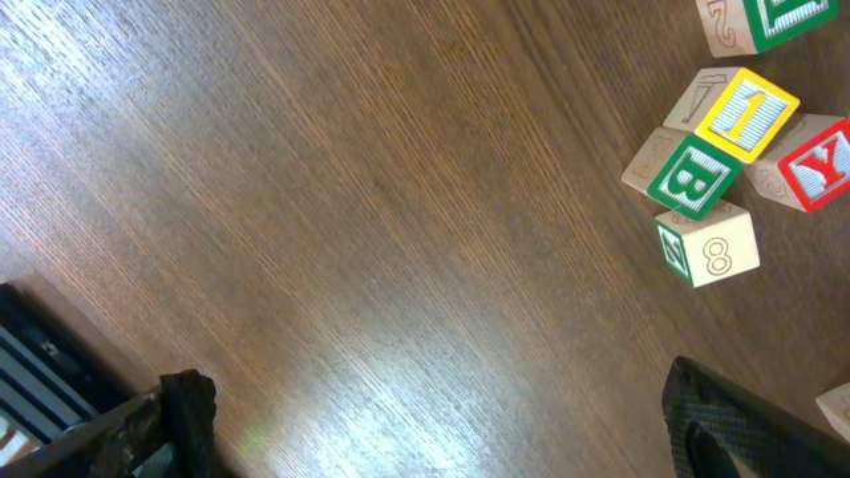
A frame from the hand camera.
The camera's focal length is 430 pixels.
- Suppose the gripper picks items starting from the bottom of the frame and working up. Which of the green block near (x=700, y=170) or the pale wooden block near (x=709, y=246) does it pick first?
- The pale wooden block.
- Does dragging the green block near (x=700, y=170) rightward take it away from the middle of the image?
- Yes.
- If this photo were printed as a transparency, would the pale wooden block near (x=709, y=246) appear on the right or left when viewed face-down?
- Left.
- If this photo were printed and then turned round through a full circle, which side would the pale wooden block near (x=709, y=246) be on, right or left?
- Right.
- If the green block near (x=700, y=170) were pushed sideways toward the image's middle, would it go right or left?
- Left.
